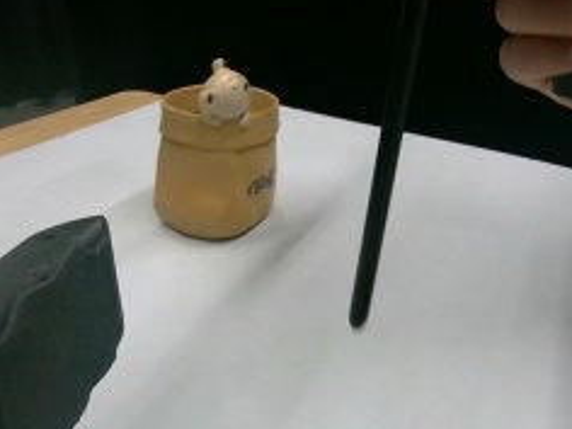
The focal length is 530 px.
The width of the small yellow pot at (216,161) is 7 centimetres.
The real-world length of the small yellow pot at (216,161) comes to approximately 10 centimetres.
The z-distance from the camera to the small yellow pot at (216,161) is 30 centimetres.
